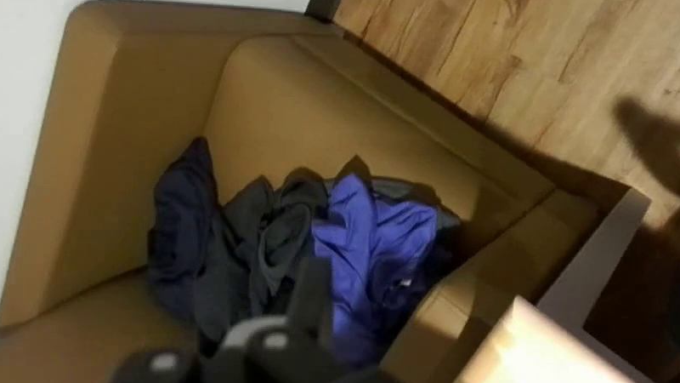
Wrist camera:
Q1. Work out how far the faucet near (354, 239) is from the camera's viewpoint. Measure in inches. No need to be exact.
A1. not visible

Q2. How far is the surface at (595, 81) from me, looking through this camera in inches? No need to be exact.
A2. 47 in

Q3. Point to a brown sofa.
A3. (312, 116)

